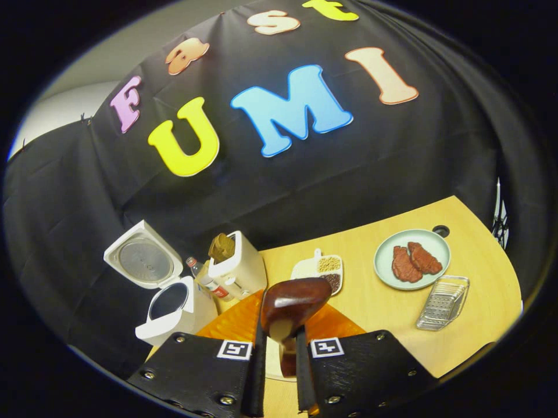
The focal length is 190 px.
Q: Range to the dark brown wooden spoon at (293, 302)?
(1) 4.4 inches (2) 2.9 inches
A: 2
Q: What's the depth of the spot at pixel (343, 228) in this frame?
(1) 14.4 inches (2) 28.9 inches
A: 2
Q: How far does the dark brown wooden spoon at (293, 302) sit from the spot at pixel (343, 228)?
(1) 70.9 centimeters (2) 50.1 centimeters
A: 1
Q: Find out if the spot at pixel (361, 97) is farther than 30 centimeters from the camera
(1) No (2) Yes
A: 2
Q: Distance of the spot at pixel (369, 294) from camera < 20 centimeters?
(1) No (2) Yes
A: 1
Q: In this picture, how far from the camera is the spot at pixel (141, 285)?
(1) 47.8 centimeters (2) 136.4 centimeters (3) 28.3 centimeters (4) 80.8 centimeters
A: 1
